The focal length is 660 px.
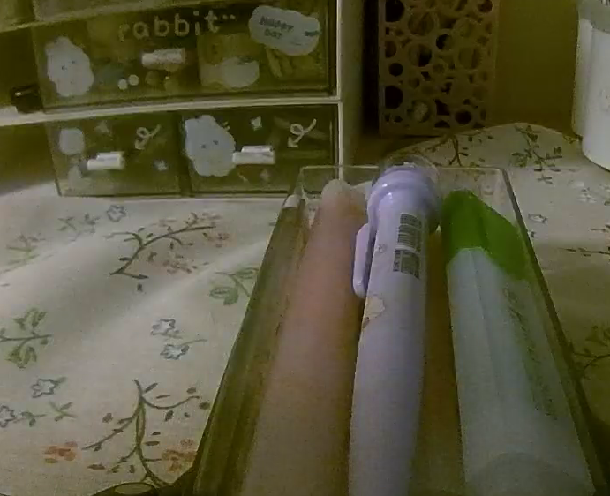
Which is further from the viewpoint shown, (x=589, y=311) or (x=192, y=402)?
(x=589, y=311)

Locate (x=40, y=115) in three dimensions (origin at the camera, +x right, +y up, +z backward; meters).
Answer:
(-0.136, 0.068, -0.312)

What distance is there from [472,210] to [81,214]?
0.202 meters

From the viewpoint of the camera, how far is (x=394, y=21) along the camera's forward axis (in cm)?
36.1

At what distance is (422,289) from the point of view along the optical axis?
0.145 m

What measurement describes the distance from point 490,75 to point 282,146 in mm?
145

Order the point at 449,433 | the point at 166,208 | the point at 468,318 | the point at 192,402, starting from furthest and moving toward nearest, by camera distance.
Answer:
the point at 166,208
the point at 192,402
the point at 468,318
the point at 449,433

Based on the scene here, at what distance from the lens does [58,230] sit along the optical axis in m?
0.298

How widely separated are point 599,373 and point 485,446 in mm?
106

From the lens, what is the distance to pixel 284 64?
11.17 inches

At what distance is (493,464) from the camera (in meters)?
0.099

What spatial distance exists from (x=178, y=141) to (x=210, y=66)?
40 millimetres

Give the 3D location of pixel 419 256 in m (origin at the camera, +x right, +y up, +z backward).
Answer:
(0.027, -0.002, -0.156)

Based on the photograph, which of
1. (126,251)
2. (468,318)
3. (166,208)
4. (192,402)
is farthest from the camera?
(166,208)

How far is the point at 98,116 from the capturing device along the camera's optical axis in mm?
305

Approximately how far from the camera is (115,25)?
283 mm

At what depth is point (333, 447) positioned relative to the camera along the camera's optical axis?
113 mm

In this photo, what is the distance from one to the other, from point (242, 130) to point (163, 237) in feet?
0.205

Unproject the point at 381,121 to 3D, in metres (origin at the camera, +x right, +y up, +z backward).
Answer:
(0.045, 0.076, -0.391)

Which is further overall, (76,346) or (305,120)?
(305,120)

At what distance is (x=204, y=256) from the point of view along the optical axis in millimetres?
264

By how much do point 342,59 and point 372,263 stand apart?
0.152m

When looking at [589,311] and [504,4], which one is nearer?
[589,311]
